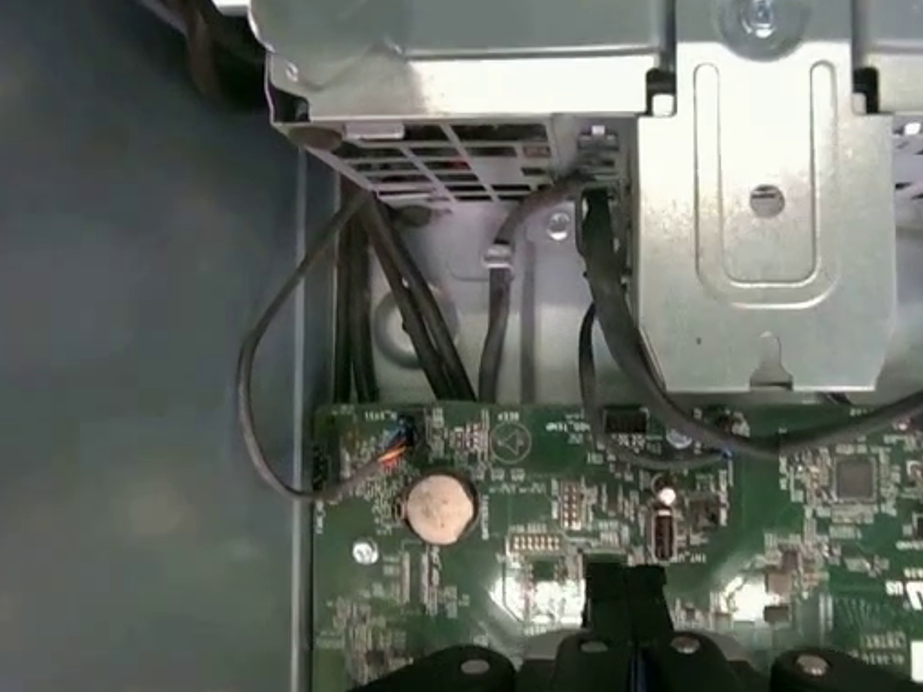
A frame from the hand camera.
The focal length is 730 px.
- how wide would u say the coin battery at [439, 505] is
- 2.1cm
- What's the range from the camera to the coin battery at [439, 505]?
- 21.1cm
